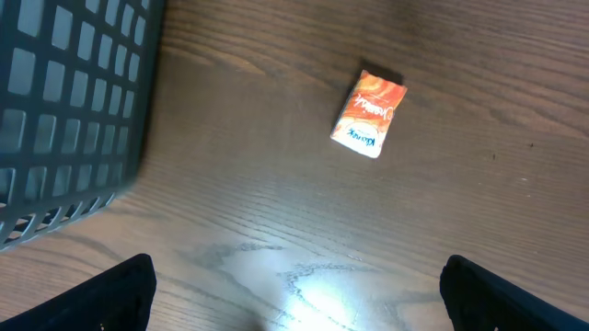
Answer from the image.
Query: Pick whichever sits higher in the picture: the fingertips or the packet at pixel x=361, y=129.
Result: The packet at pixel x=361, y=129 is higher in the picture.
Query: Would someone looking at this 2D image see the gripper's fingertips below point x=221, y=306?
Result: No.
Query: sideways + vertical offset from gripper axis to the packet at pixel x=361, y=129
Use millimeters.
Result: Go 62 millimeters to the right and 23 millimeters down.
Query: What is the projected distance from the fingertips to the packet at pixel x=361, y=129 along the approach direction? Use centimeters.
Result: 20.4 centimeters in the pointing direction.
